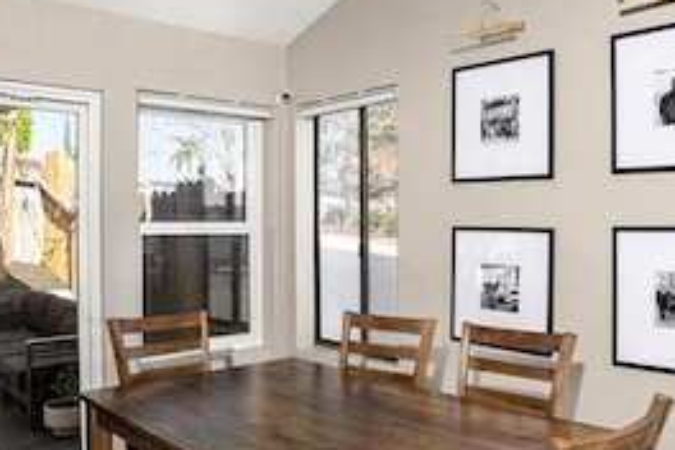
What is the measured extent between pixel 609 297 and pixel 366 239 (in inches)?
63.7

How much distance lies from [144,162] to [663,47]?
2750 millimetres

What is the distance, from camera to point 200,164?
408 cm

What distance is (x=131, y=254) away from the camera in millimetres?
3653

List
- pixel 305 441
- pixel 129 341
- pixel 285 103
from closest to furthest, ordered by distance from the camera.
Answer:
pixel 305 441
pixel 129 341
pixel 285 103

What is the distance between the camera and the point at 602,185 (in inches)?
104

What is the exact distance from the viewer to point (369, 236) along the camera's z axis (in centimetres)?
390

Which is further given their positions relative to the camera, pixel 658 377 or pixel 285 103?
pixel 285 103

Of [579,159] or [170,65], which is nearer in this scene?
[579,159]

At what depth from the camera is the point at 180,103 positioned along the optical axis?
12.6ft

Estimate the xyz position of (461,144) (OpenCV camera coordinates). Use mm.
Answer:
(625, -395, 3180)

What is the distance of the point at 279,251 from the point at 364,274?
0.62 meters

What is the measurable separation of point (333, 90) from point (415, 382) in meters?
1.96

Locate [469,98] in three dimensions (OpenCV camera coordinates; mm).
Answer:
(652, -611, 3127)

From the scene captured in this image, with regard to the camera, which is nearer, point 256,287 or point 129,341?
point 129,341

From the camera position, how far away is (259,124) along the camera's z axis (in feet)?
14.0

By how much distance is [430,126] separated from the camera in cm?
333

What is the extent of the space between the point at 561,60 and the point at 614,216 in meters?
0.71

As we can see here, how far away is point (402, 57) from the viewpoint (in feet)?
11.4

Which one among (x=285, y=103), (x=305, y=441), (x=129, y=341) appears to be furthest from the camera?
(x=285, y=103)

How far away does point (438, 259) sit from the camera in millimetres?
3315

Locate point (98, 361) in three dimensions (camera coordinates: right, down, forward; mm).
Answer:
(-1234, 719, 3546)

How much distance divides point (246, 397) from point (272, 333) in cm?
193
